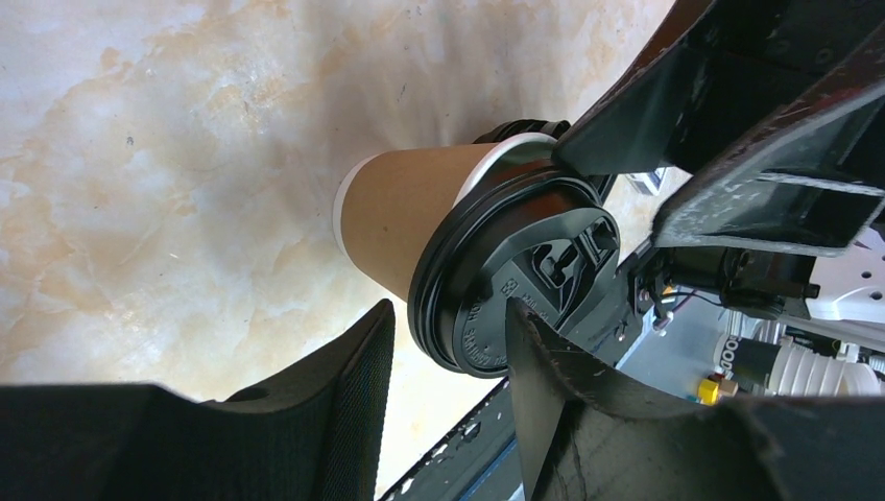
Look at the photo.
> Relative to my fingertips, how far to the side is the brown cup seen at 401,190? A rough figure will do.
left: 2 centimeters
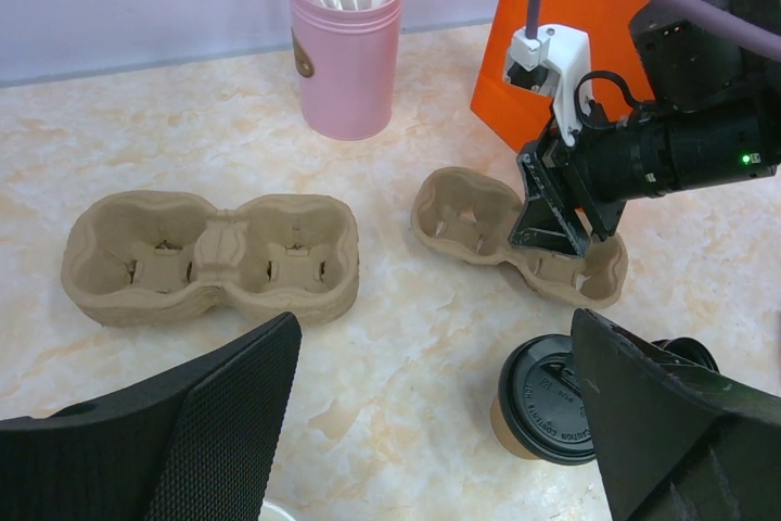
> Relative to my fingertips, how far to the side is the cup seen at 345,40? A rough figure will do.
left: 8 centimeters
